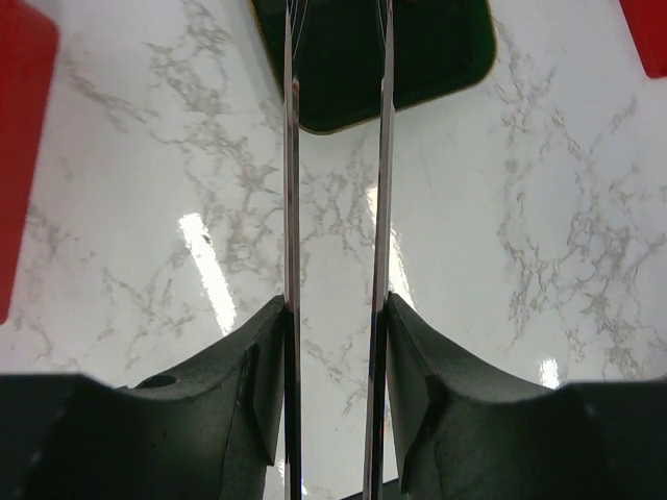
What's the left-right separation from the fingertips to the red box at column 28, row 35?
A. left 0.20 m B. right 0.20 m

A.

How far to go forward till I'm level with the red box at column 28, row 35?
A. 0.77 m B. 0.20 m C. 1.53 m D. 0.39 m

B.

